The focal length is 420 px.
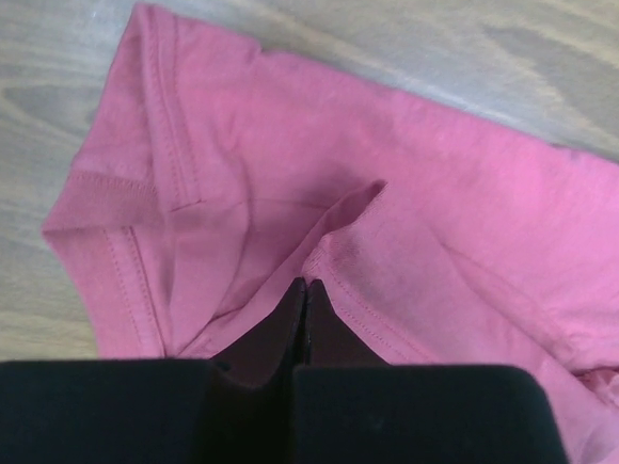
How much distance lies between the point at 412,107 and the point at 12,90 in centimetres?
14.8

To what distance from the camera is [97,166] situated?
0.151 metres

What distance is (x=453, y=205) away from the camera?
185 mm

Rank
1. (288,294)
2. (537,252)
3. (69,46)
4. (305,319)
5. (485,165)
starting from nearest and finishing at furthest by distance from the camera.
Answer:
1. (305,319)
2. (288,294)
3. (69,46)
4. (485,165)
5. (537,252)

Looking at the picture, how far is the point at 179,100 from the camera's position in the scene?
0.149 metres

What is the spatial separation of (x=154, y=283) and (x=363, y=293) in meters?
0.089

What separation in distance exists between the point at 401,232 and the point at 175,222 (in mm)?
92

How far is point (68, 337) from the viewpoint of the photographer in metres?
0.187

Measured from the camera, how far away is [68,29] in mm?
148

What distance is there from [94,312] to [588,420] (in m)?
0.276

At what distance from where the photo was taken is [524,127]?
18.5 cm

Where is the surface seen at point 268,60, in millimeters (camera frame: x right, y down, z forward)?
(-15, -63, 153)

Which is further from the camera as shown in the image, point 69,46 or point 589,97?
point 589,97

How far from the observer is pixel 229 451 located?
44 millimetres

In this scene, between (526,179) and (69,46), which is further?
(526,179)

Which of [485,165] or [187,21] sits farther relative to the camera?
[485,165]

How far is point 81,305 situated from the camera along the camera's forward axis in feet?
0.600

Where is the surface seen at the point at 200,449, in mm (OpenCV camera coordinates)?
(-9, 18, 34)

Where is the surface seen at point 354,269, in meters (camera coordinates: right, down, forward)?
(0.019, 0.016, 0.175)

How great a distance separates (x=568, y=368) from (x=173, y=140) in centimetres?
24.4

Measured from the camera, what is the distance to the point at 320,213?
0.177 m

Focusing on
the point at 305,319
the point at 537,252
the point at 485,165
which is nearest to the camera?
the point at 305,319
